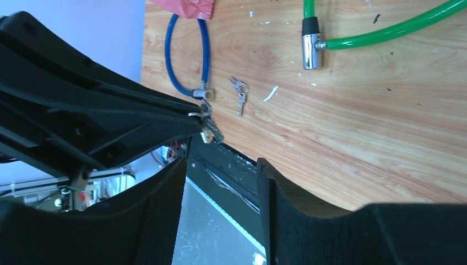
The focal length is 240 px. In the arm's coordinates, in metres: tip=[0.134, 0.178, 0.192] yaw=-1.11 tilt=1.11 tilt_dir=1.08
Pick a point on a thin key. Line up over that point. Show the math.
Thin key: pixel (242, 95)
Spot straight below the gripper: (349, 144)
Error right in the image ≈ -0.177 m
Error up in the image ≈ 0.069 m
Image right, in the arm's axes = (cos(yaw), sin(yaw)) = (cos(-1.11), sin(-1.11)) = (0.445, -0.896)
Image up, in the arm's axes = (-sin(yaw), cos(yaw)) = (0.896, 0.445)
Move = error right × image right + error up × image up = -0.177 × (0.445, -0.896) + 0.069 × (0.896, 0.445) = (-0.017, 0.189) m
New position = tip + move = (0.134, 0.178) + (-0.017, 0.189) = (0.117, 0.367) m
Length of the move = √((-0.017)² + 0.189²) = 0.190 m
Already lined up (within 0.02 m)? 0.190 ≥ 0.02, so no
